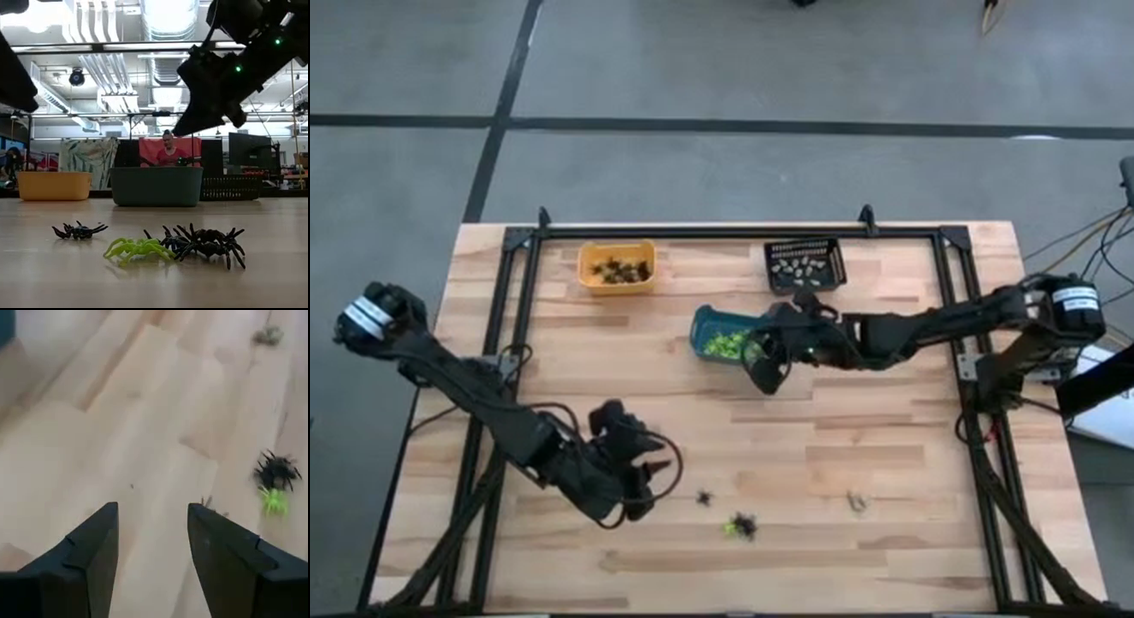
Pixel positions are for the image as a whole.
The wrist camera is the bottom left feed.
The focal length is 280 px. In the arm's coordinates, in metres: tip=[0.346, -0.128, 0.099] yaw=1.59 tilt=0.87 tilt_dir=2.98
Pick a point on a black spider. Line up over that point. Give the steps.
Black spider: pixel (278, 470)
Going straight down, the gripper lands at: (114, 561)
Offset right in the picture ~ 0.150 m
Offset up in the picture ~ 0.083 m
Picture right, in the arm's axes = (cos(yaw), sin(yaw)) = (cos(1.59), sin(1.59)) = (-0.019, 1.000)
Picture up, in the arm's axes = (-sin(yaw), cos(yaw)) = (-1.000, -0.019)
Move = offset right * picture right + offset up * picture up = 0.150 * (-0.019, 1.000) + 0.083 * (-1.000, -0.019) = (-0.086, 0.148) m
Target = tip + move = (0.346, -0.128) + (-0.086, 0.148) = (0.260, 0.020) m
Distance to move = sqrt((-0.086)**2 + 0.148**2) = 0.171 m
Lined up to begin with (within 0.02 m)? 0.171 >= 0.02, so no
